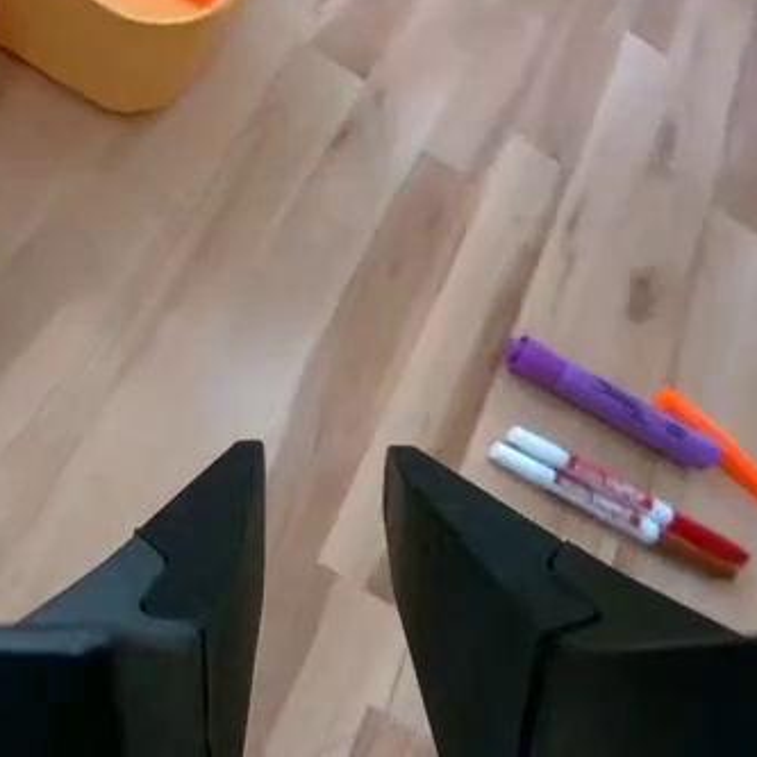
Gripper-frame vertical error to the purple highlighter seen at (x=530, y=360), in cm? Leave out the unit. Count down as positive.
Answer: 7.1
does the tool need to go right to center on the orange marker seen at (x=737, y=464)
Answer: yes
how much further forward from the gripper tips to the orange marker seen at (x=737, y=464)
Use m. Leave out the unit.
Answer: 0.246
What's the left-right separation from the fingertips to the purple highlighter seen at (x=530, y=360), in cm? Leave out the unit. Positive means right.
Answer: 11.7
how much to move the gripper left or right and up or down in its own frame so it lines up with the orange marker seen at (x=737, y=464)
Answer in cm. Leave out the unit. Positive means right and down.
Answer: [23.5, 13.0]
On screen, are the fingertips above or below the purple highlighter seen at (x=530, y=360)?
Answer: below
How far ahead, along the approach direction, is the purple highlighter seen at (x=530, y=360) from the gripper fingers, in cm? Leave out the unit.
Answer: 24.4
